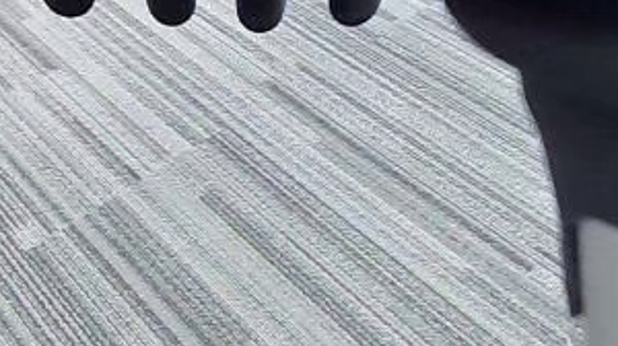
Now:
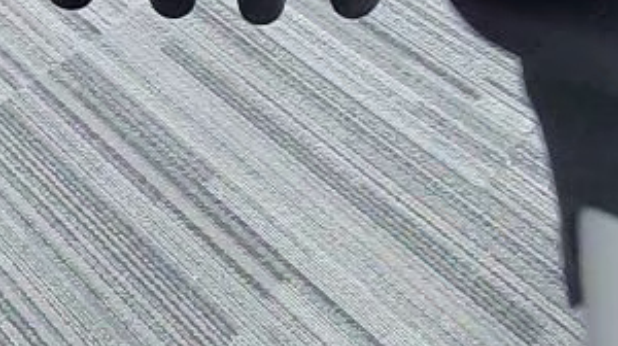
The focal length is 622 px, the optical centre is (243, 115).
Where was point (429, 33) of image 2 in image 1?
[474, 197]
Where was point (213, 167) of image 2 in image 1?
[249, 329]
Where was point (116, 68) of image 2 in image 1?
[154, 217]
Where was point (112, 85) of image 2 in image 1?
[148, 234]
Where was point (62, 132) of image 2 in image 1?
[94, 282]
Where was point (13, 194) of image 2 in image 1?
out of view
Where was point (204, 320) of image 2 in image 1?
out of view
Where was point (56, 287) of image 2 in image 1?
out of view
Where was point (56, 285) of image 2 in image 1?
out of view
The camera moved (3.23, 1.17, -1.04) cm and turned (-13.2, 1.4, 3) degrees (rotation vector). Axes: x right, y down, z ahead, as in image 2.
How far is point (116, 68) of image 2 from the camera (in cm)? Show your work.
In image 1: (154, 217)
Lens distortion: small
Without the rotation = (154, 217) rotated by (13.2, -1.4, -3) degrees = (141, 78)
Shift in x = 141 - 116 = 25 px
Pixels from centre = 141 - 243 = -102 px
Depth = (focal length × move right - pixels from centre × move ahead) / shift = (622 × 3.23 - (-102) × (-1.04)) / 25 = (2009.06 - 106.08) / 25 = 1902.98 / 25 = 76.1 cm
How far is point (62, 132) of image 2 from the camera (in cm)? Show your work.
In image 1: (94, 282)
Lens distortion: small
Without the rotation = (94, 282) rotated by (13.2, -1.4, -3) degrees = (88, 143)
Shift in x = 88 - 62 = 26 px
Pixels from centre = 88 - 243 = -155 px
Depth = (focal length × move right - pixels from centre × move ahead) / shift = (622 × 3.23 - (-155) × (-1.04)) / 26 = (2009.06 - 161.2) / 26 = 1847.86 / 26 = 71.1 cm
